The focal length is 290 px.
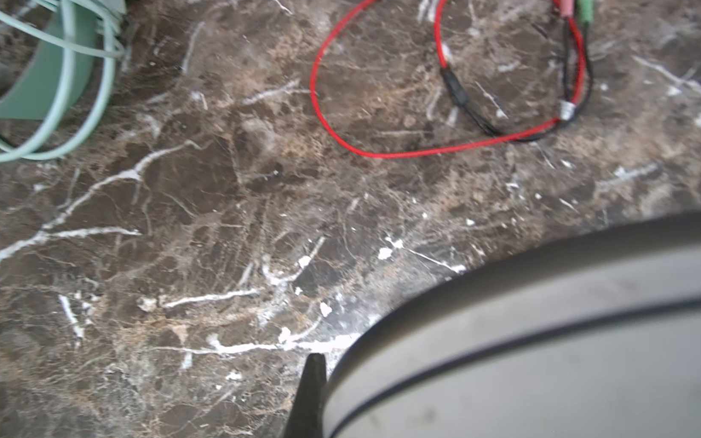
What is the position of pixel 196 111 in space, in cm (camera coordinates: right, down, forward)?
(-12.6, -8.2, 22.3)

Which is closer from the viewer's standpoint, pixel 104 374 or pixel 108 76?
pixel 108 76

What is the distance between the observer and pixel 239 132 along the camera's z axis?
22.3cm

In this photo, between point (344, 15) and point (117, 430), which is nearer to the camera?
point (344, 15)

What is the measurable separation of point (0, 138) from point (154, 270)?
176mm

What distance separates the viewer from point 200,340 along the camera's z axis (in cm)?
23.3

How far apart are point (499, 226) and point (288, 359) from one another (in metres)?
0.191

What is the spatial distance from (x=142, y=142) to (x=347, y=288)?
0.204 m

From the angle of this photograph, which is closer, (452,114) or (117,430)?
(452,114)

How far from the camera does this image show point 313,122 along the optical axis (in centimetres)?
22.1

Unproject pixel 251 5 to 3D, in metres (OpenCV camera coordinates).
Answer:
(-0.079, -0.159, 0.217)

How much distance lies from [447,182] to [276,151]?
0.135 metres

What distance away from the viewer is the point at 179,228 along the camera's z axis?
22.8 cm

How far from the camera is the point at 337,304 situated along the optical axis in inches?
9.03

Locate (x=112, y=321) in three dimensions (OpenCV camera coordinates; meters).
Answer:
(-0.204, 0.082, 0.234)

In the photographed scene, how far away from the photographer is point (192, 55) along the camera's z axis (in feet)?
0.721

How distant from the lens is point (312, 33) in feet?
0.713

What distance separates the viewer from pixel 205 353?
23.4 cm

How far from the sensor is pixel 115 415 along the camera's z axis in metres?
0.239

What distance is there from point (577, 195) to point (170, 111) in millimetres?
321

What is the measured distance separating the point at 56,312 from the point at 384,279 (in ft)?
0.934
